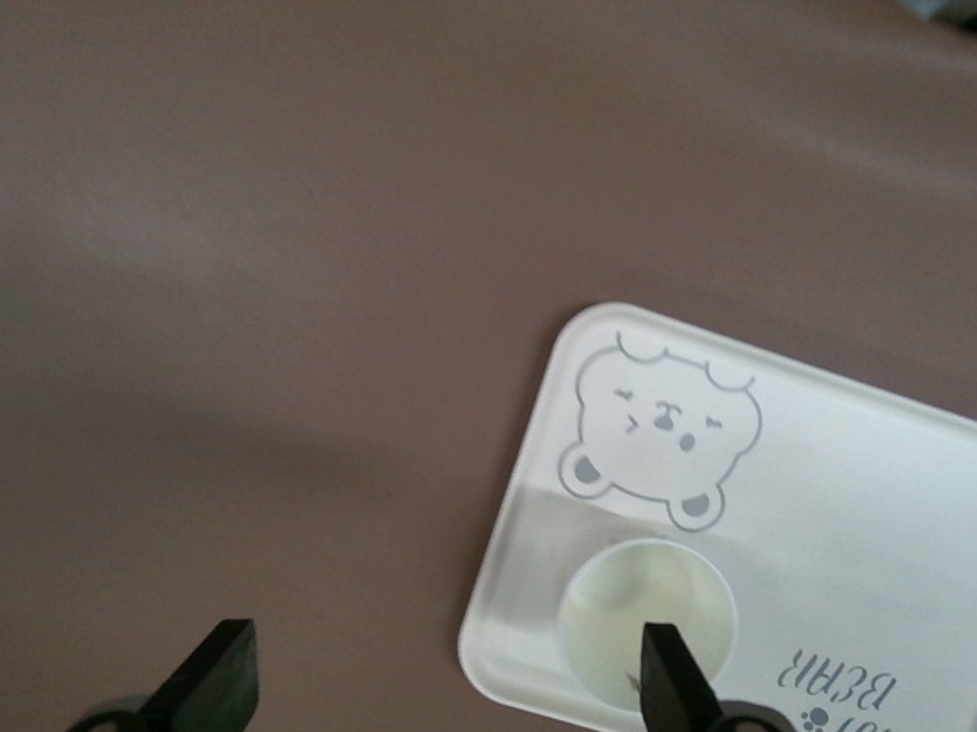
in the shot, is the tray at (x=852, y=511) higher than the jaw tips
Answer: Yes.
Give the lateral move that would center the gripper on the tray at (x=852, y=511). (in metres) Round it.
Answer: 0.21 metres to the right.
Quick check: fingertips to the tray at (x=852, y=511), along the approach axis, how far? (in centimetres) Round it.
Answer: 19 centimetres.
